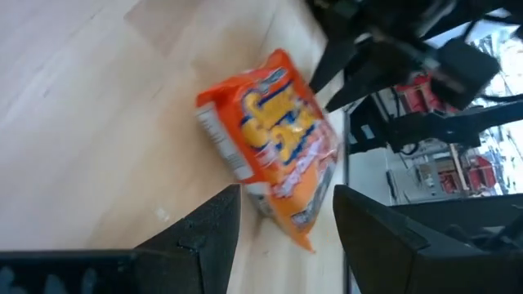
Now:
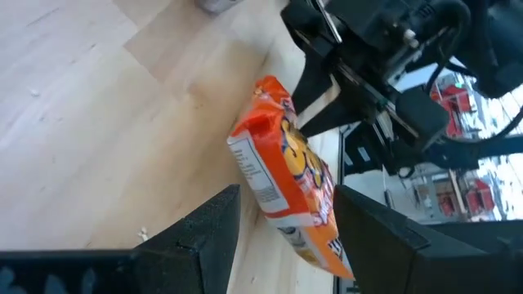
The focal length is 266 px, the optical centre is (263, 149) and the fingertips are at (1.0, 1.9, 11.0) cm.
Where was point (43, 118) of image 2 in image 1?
[47, 92]
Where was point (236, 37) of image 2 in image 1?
[235, 14]
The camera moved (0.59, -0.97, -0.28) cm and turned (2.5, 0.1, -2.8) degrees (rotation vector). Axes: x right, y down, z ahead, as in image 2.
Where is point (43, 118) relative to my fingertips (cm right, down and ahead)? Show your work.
In image 1: (47, 92)
Lens distortion: small
With the camera's turn undone = (47, 92) rotated by (-2.5, -0.1, 2.8) degrees = (51, 94)
Shift in y = 94 - 118 = -24 px
Pixels from centre = 94 - 149 = -55 px
Depth = (focal length * move down - pixels from centre * move ahead) / shift = (266 * (-0.97) - (-55) * (-0.28)) / (-24) = (-258.02 - 15.4) / (-24) = -273.42 / (-24) = 11.4 cm
Right of the camera ≈ -9.6 cm
Down from the camera ≈ -1.4 cm
Offset = (right, down, depth) - fingertips = (-9.6, -1.4, 11.4) - (1.0, 1.9, 11.0) = (-10.6, -3.3, 0.4) cm
Would closing now pinch that exact spot? no
